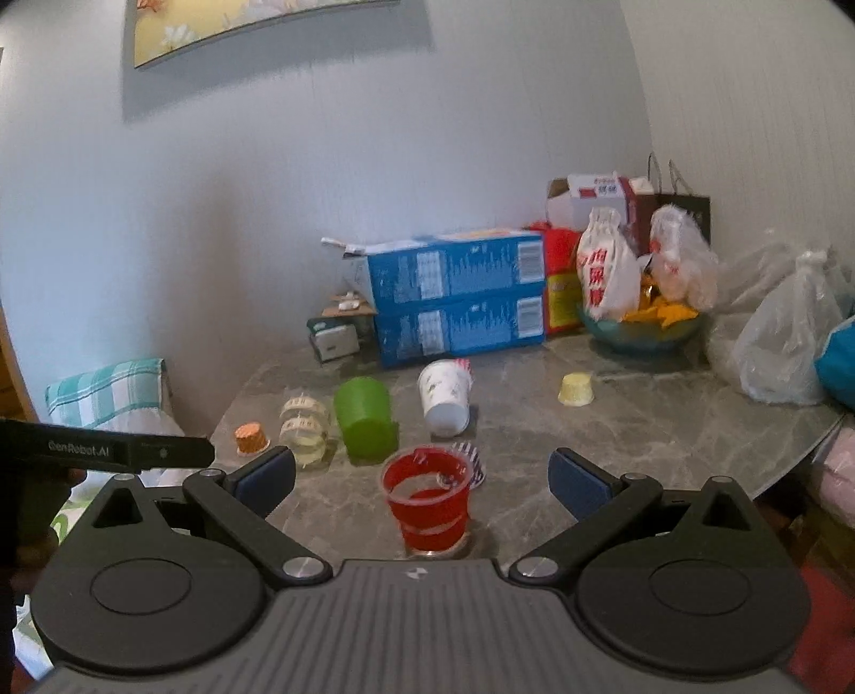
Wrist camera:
> To grasp the white cup located at (443, 381), what opening width is needed? (Unit: inches) No need to be exact.
2 inches
> Between the white cup located at (443, 381) and the red plastic cup located at (432, 514), which is at greater depth?
The white cup
> Before I pick it up, is the red plastic cup located at (432, 514) wider than 1 inch?
Yes
> The green cup located at (363, 403) is how far from the camera? (Unit: inches) No need to be exact.
17 inches
